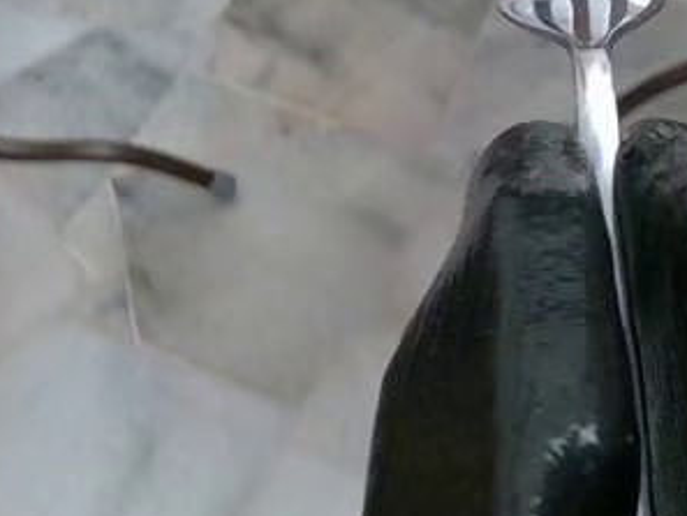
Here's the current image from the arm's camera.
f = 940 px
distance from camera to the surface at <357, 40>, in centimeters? I'd say 112 centimeters.
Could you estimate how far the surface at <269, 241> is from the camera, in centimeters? 96 centimeters, roughly.
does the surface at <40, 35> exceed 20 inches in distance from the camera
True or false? True.
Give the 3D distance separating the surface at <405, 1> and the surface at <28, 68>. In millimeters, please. 458 millimeters
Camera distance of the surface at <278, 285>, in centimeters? Its depth is about 94 centimeters.
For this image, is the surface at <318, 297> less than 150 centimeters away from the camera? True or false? True.
